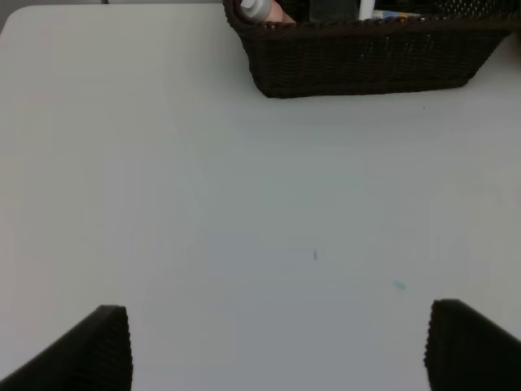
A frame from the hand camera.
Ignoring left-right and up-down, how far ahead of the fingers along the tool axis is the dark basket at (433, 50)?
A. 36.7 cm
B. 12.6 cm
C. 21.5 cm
A
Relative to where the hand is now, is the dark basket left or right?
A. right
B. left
A
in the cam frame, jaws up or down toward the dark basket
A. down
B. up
B
